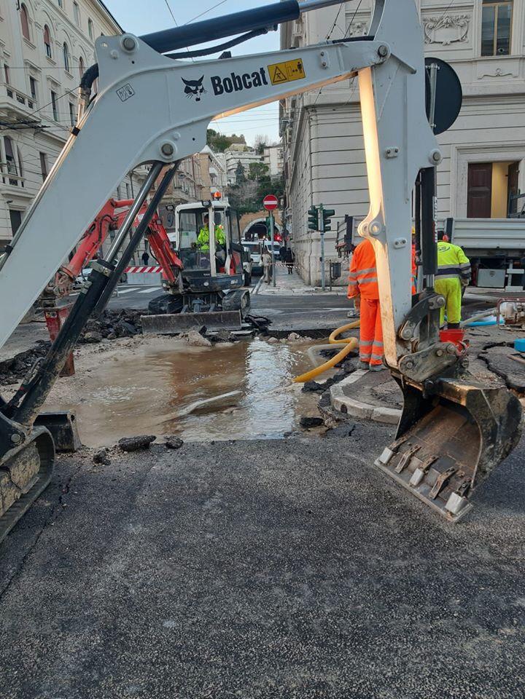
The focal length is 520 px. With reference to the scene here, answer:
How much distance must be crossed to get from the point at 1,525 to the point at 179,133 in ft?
8.55

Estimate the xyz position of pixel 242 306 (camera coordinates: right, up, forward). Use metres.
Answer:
(-0.48, 1.03, 12.41)

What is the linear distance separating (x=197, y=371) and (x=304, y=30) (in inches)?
730

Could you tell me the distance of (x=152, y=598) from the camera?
8.67ft

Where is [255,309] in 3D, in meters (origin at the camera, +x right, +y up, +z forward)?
(-0.20, 1.15, 14.62)

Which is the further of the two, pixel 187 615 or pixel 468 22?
pixel 468 22

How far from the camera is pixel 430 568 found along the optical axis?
2.79 metres

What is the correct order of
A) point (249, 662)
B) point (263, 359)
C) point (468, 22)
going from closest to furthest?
point (249, 662) → point (263, 359) → point (468, 22)

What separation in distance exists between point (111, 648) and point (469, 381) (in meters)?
2.61

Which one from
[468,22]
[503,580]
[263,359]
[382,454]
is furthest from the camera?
[468,22]

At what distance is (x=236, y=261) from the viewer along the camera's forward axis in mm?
14367

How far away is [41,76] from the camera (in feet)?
112

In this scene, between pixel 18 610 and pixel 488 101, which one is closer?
pixel 18 610

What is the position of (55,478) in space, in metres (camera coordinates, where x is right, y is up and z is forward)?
(-1.63, -1.01, 4.07)

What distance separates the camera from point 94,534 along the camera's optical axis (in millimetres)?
3248

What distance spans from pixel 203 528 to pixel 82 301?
5.46 feet

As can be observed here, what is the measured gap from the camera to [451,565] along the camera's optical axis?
9.21ft

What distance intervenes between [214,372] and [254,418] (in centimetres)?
238

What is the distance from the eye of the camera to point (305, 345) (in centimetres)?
961

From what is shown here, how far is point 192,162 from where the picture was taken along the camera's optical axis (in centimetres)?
6481

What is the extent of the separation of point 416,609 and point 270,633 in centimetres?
72

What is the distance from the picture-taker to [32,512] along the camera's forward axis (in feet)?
11.5

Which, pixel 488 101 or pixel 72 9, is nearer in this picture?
pixel 488 101
